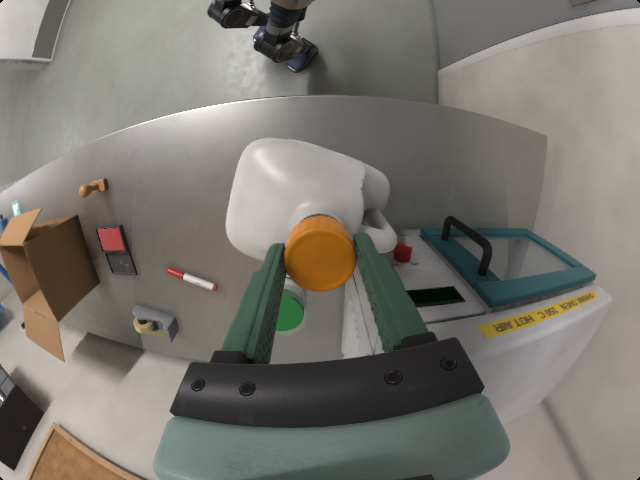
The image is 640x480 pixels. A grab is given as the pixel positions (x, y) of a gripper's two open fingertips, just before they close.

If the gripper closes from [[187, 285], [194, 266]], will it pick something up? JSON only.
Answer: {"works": true}

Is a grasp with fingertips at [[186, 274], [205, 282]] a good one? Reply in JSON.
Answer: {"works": false, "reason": "too_narrow"}

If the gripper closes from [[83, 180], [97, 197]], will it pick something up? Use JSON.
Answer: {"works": true}

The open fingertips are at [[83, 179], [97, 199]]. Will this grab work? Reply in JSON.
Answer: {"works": true}

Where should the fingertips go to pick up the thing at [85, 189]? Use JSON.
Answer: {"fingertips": [[87, 179], [91, 199]]}

